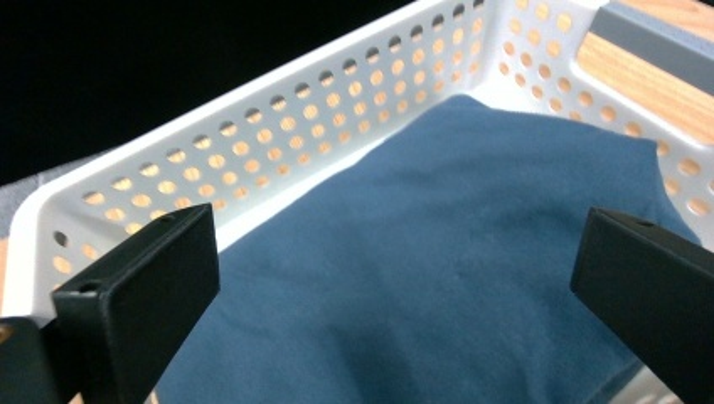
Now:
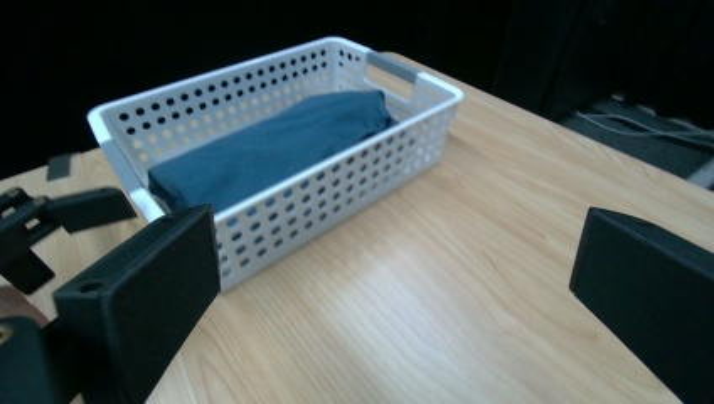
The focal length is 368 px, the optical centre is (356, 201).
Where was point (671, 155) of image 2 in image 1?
out of view
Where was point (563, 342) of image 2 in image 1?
out of view
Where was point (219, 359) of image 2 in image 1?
out of view
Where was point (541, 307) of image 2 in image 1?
out of view
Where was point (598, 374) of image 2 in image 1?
out of view
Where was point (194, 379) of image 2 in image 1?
out of view
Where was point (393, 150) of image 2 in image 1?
out of view
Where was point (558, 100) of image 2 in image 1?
out of view
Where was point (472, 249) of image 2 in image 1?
out of view
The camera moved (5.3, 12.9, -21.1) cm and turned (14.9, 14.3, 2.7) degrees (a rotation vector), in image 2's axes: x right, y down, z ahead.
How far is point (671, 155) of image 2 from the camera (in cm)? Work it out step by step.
Same point in image 1: out of view, so can't triangulate
Depth by eye ~ 154.7 cm
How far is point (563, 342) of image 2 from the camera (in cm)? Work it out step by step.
Same point in image 1: out of view, so can't triangulate
Depth by eye ~ 25.8 cm
